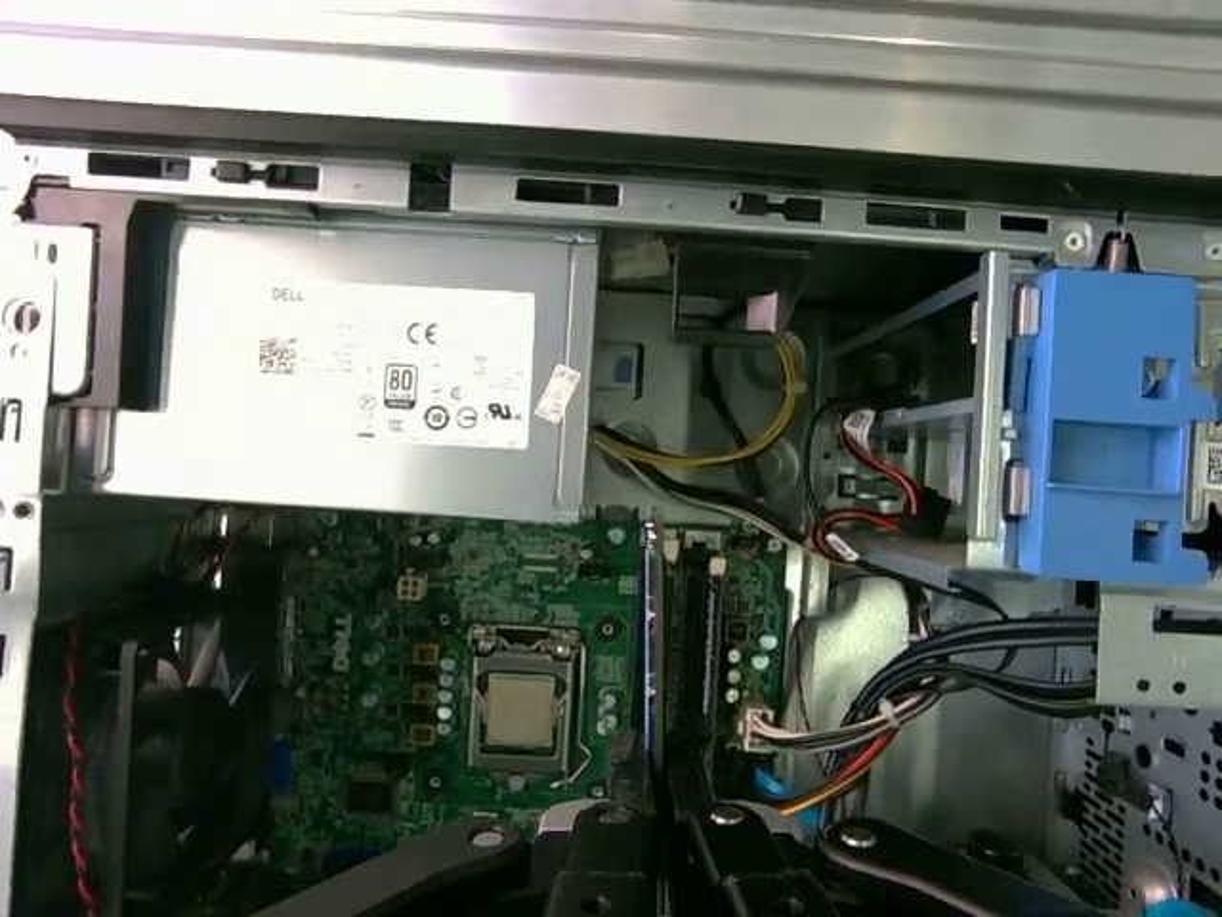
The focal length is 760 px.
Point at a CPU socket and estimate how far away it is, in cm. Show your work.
Position in the image: (524, 667)
Edges: (518, 770), (526, 629)
Span in the image = √((526 − 518)² + (770 − 629)²) = 141 px
True span ≈ 6.4 cm
Depth = focal length × true span / span in the image = 760 × 6.4 / 141 = 34.5 cm
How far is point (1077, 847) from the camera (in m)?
0.36
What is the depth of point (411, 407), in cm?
20.5
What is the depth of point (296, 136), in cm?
19.1
